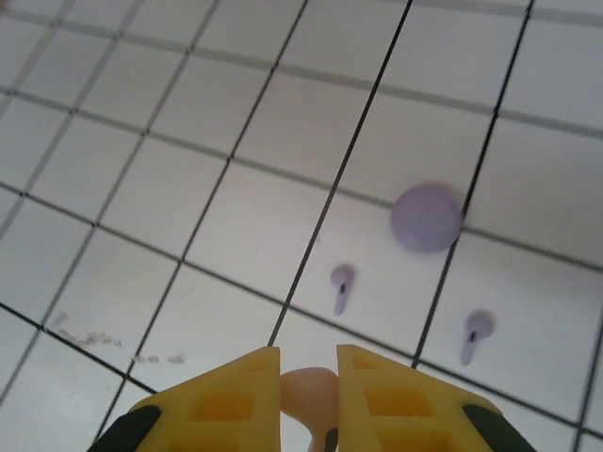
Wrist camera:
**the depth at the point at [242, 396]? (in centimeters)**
about 7 centimeters

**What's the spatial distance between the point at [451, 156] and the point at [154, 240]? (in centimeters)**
about 26 centimeters

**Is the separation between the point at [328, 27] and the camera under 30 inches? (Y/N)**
Y

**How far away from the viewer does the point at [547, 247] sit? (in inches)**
about 10 inches

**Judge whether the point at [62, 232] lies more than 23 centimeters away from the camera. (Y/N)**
Y

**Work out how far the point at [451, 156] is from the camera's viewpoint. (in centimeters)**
about 29 centimeters

